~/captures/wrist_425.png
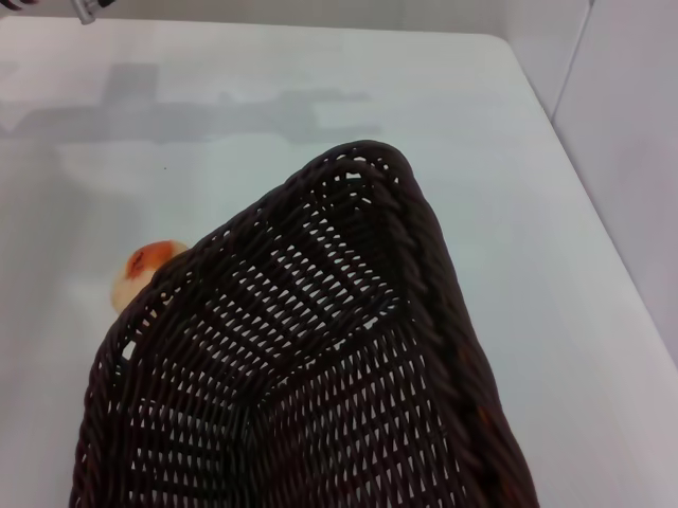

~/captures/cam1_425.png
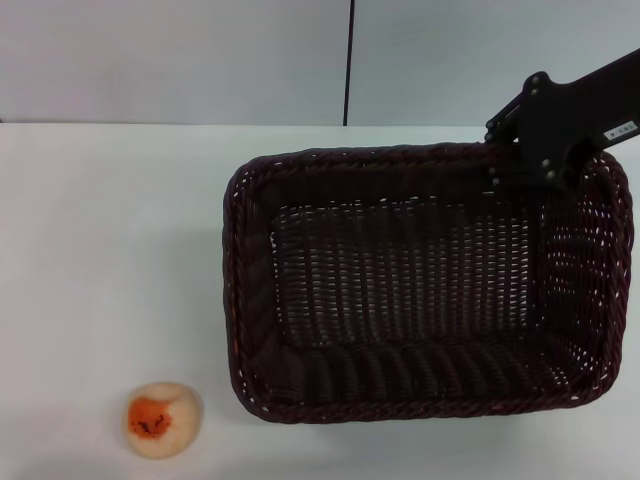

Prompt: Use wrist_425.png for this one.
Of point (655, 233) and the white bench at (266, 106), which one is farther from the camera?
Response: white bench at (266, 106)

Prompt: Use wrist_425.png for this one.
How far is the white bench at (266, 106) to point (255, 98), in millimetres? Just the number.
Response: 17

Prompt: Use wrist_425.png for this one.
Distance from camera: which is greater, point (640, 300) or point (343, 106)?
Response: point (343, 106)

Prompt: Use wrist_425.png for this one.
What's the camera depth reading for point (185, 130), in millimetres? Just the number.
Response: 618

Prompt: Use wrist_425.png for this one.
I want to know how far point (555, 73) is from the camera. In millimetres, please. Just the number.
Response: 678

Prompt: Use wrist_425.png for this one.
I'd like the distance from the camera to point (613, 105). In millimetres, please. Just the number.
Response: 570

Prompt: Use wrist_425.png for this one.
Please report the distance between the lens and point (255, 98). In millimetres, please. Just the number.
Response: 666

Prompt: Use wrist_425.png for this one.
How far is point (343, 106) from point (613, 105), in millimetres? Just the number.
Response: 259

